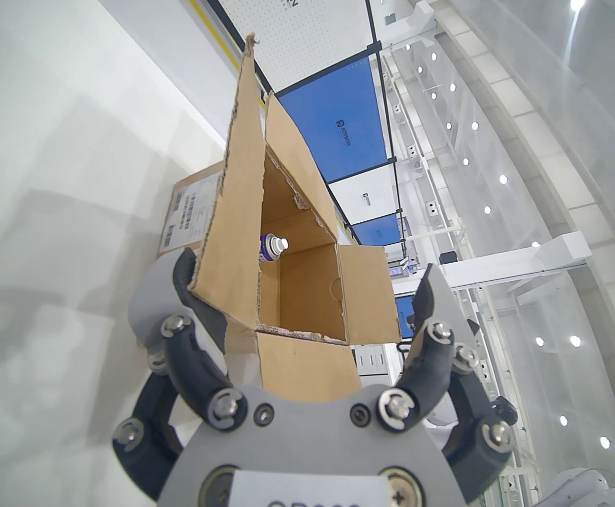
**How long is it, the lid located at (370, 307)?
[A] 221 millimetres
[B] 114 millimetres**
A

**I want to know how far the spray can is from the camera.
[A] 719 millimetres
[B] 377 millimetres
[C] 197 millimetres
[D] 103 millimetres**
B

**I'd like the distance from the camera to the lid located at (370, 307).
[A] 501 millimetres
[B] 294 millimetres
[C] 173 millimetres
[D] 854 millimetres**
A

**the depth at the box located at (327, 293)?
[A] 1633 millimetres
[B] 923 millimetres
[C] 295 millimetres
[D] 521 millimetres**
D

